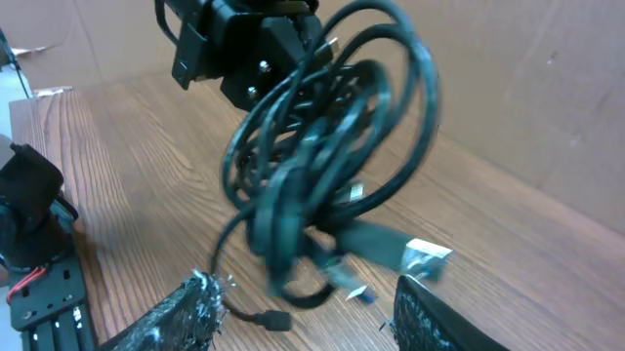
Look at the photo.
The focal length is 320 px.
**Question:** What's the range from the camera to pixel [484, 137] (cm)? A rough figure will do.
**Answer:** Approximately 68 centimeters.

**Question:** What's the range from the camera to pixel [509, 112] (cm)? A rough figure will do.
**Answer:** Approximately 63 centimeters.

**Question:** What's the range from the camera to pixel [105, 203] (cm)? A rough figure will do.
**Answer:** Approximately 52 centimeters.

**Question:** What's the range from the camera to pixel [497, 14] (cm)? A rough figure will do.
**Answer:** Approximately 59 centimeters.

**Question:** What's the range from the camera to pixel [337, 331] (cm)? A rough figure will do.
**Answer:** Approximately 39 centimeters.

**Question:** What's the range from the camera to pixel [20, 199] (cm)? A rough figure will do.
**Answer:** Approximately 33 centimeters.

